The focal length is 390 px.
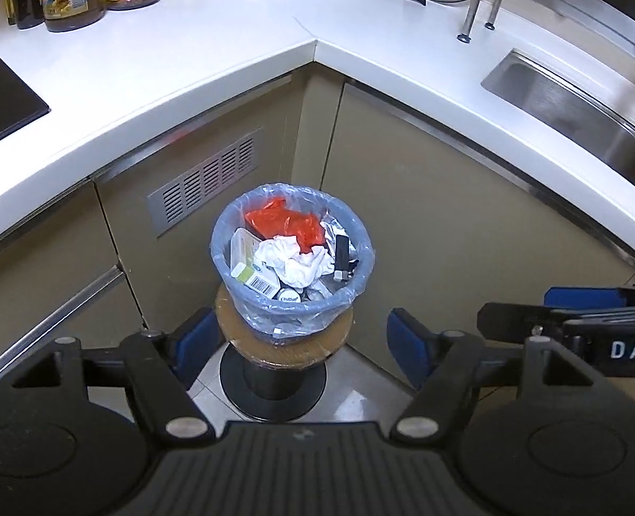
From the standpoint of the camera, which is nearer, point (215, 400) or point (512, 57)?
point (512, 57)

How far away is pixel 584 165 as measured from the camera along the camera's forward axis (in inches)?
17.51

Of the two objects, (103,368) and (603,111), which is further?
(603,111)

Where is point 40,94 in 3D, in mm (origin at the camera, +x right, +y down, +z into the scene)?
(-342, -195, 370)

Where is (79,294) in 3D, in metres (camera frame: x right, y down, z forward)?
(-0.309, 0.053, 0.451)

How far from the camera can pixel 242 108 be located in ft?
1.76

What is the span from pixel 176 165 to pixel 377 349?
2.305 ft

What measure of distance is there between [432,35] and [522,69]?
0.878 ft

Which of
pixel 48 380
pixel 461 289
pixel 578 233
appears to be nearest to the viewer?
pixel 48 380

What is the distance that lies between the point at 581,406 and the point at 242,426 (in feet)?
0.21

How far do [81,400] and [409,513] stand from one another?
6.1 cm

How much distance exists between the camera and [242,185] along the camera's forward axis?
0.66m

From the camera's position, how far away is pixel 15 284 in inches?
13.64

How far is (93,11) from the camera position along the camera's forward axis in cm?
49.0

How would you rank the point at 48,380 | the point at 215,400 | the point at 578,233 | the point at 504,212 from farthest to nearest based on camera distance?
the point at 215,400 → the point at 504,212 → the point at 578,233 → the point at 48,380

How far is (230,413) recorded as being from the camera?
98.6cm

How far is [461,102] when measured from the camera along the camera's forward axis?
47.6 cm

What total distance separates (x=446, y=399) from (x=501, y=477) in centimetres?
2.4

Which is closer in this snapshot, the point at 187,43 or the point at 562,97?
the point at 187,43

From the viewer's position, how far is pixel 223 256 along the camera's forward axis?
55.5cm

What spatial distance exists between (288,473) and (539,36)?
1089 mm

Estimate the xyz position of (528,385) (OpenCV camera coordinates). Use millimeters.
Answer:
(44, 27, 71)

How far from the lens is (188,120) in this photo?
455 millimetres
